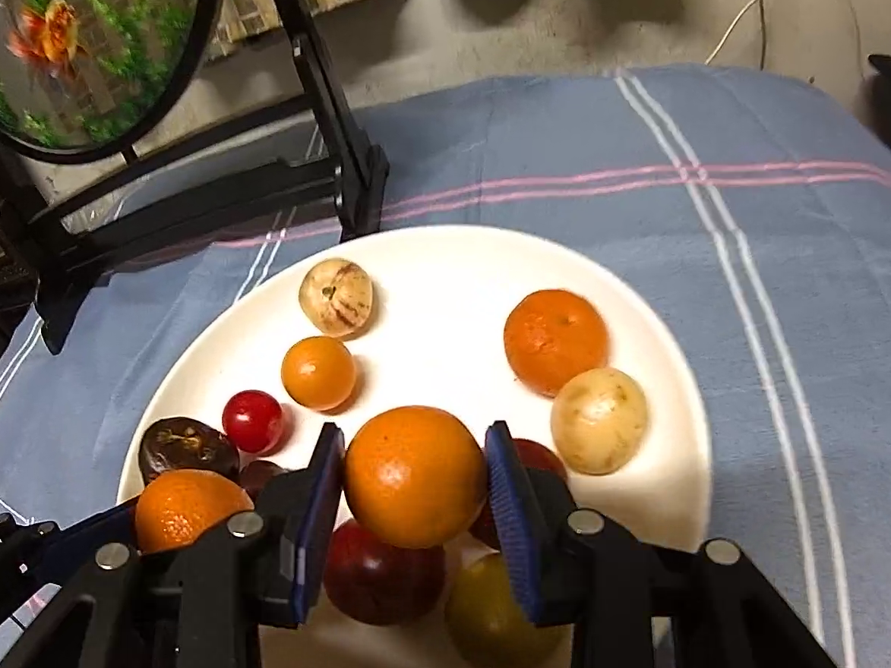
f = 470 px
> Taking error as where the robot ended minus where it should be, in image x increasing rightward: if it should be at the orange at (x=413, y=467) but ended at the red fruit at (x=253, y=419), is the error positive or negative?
Negative.
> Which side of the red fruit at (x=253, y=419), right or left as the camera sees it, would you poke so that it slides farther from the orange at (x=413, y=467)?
Right.
